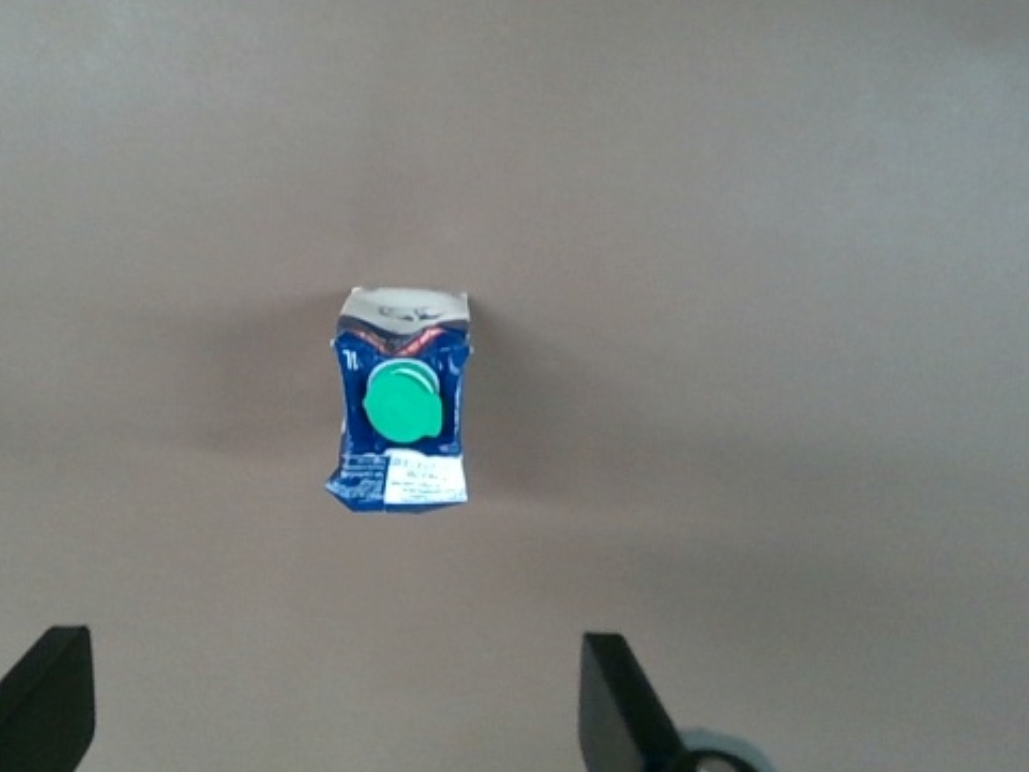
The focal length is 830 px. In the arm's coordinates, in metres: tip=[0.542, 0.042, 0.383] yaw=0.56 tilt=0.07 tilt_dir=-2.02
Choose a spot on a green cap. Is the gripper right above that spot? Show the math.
Green cap: at (401, 402)
Going straight down, the gripper lands at: (394, 425)
Gap right in the image ≈ 0.004 m
Gap up in the image ≈ 0.010 m
Image right, in the arm's axes = (cos(yaw), sin(yaw)) = (cos(0.56), sin(0.56)) = (0.847, 0.531)
Image up, in the arm's axes = (-sin(yaw), cos(yaw)) = (-0.531, 0.847)
Move = gap right * image right + gap up * image up = 0.004 * (0.847, 0.531) + 0.010 * (-0.531, 0.847) = (-0.002, 0.011) m
Target = tip + move = (0.542, 0.042) + (-0.002, 0.011) = (0.540, 0.053) m
Distance to move = sqrt((-0.002)^2 + 0.011^2) = 0.011 m
Lined up (within 0.02 m)? 0.011 < 0.02, so yes
